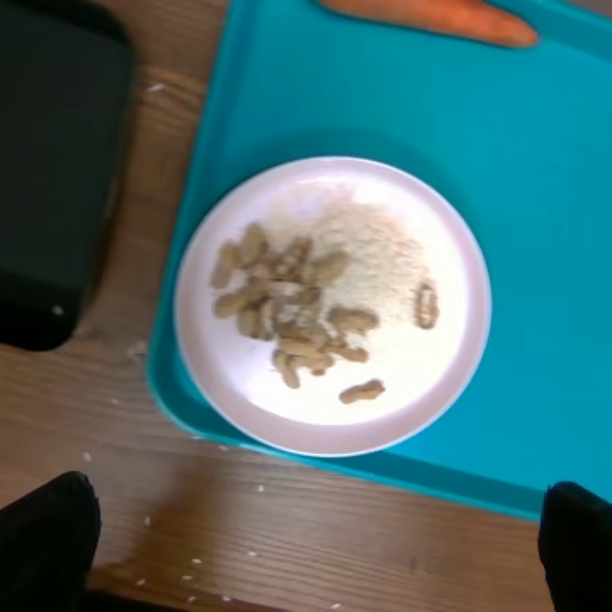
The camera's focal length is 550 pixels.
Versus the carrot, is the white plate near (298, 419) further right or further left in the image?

Left

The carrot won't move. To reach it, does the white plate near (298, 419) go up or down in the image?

Up

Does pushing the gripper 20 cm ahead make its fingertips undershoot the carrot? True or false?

True

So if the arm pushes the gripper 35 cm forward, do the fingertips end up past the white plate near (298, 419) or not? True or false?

True

